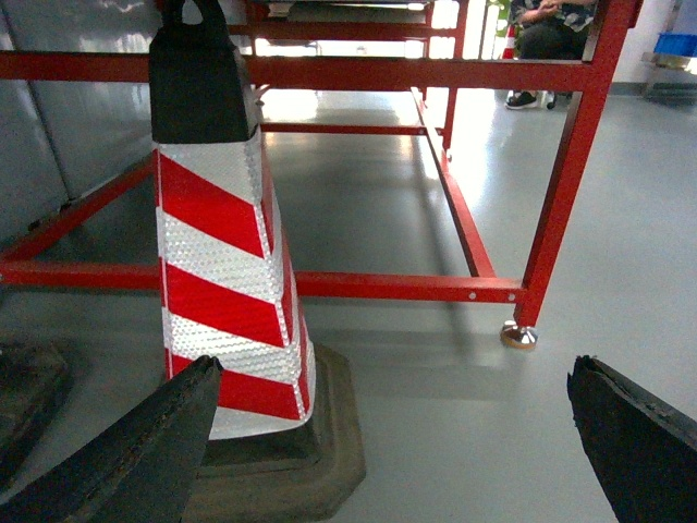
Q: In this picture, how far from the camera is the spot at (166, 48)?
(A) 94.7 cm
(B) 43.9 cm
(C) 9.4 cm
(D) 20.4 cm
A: B
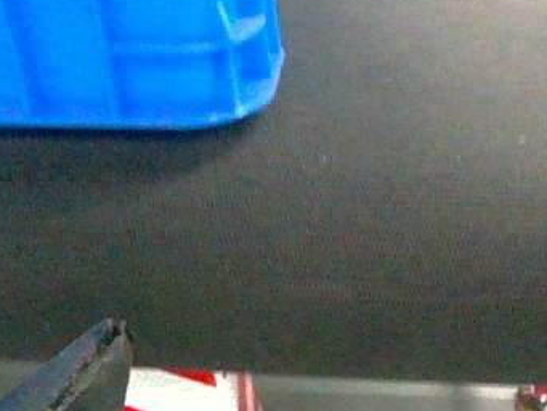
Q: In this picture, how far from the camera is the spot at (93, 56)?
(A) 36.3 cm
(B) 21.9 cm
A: B
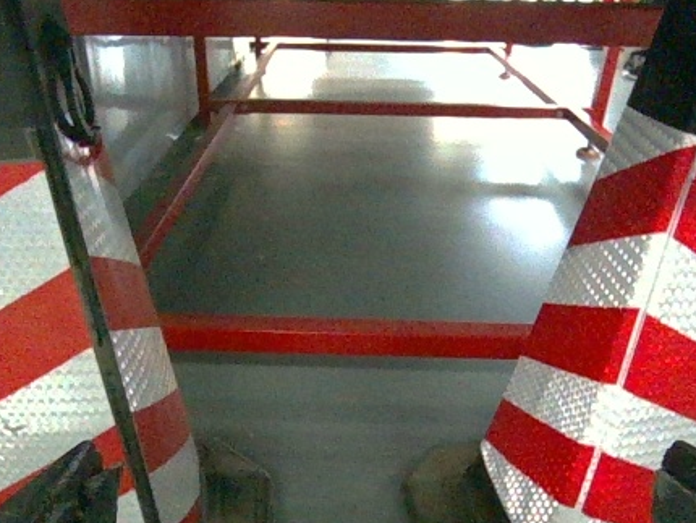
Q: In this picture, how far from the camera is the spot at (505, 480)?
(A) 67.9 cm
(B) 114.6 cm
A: A
